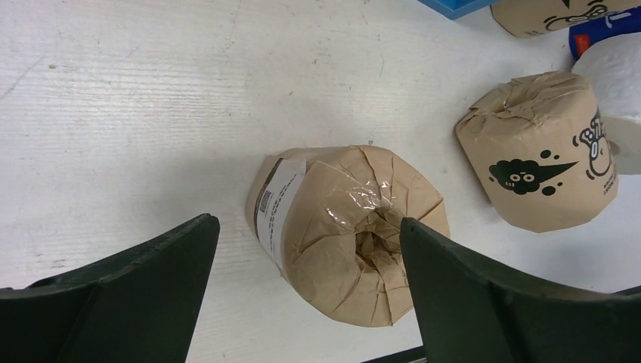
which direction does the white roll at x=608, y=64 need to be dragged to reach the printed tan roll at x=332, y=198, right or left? left
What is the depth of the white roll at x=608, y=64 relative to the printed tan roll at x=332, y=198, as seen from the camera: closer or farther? farther
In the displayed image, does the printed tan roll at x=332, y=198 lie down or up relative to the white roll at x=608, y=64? down
